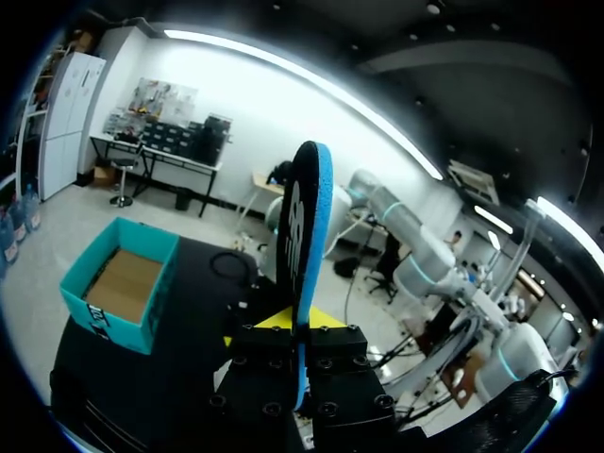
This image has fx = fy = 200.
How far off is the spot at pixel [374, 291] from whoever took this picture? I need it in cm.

Roughly 298.6 centimetres from the viewpoint.

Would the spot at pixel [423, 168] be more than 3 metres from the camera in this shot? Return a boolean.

true

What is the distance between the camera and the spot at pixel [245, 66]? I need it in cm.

Roughly 217.5 centimetres from the viewpoint.

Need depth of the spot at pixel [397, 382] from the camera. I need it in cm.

I'd estimate 69.3 centimetres.

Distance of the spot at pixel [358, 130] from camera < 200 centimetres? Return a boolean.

false

